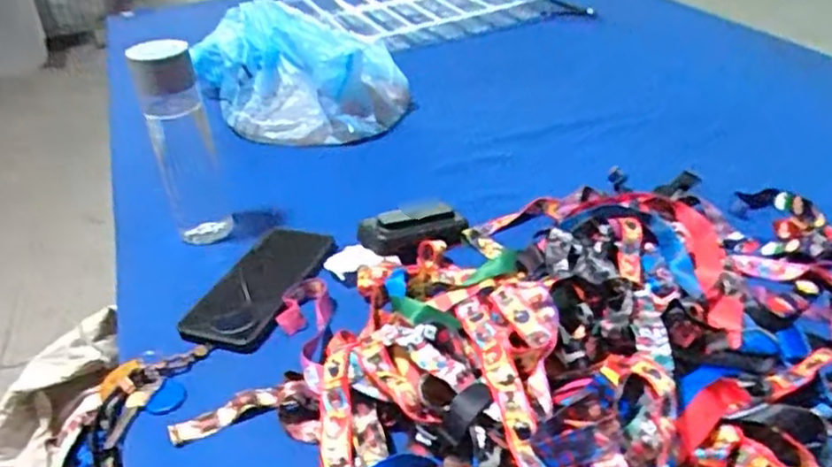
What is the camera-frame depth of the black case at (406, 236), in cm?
65.0
